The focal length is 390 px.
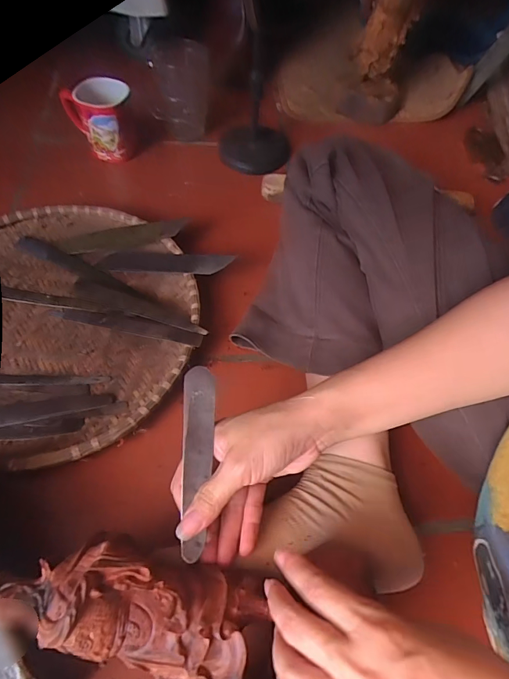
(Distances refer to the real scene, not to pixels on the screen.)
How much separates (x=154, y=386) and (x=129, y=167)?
0.380m

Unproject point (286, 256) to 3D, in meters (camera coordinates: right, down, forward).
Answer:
(0.037, -0.096, 0.452)

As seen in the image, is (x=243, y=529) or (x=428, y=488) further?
(x=428, y=488)

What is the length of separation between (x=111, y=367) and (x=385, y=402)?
0.303 meters

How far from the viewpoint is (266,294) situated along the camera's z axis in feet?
1.607

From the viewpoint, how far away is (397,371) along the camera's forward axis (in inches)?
11.03

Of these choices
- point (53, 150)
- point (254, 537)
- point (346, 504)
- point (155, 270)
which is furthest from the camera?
point (53, 150)

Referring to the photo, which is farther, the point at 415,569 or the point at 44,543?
the point at 44,543

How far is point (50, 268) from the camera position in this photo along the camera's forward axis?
50.5 centimetres

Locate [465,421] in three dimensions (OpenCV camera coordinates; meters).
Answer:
(0.176, 0.068, 0.328)

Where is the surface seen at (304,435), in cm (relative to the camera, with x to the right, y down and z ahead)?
(3.5, 6.7, 27.4)

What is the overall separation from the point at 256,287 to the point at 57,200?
0.379 m

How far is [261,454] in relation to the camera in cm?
26.4

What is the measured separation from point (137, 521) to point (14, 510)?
13.0 centimetres

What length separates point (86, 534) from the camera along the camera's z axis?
0.364 meters

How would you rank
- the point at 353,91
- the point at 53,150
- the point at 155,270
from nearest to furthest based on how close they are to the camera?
the point at 155,270 → the point at 53,150 → the point at 353,91

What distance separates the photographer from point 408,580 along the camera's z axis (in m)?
0.302

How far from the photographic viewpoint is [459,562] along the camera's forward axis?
1.181 ft

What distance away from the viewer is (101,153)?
0.614 meters

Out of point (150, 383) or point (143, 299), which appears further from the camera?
point (143, 299)

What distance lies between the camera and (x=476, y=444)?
32.8 centimetres

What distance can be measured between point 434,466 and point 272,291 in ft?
0.860

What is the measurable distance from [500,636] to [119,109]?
0.741 metres
